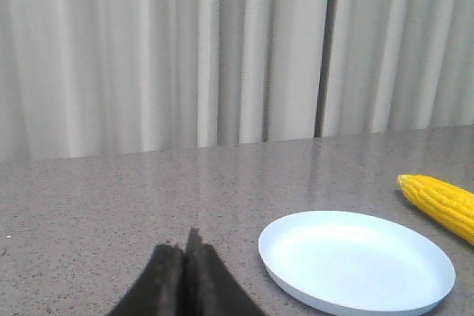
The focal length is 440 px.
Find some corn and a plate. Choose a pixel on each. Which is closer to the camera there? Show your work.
Corn: at (444, 202), depth ≈ 52.1 cm
Plate: at (357, 266), depth ≈ 45.3 cm
Depths: 45.3 < 52.1
Answer: plate
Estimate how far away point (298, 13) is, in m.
0.812
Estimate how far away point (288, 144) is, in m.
0.855
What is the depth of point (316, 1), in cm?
80.4
